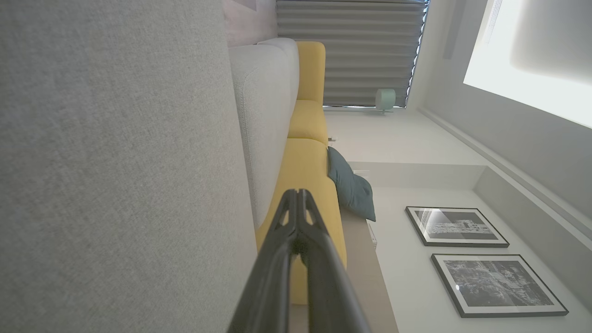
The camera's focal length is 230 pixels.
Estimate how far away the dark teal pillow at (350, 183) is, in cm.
152.7
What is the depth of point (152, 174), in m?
0.18
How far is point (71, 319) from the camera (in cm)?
12.0
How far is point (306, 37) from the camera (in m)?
3.30
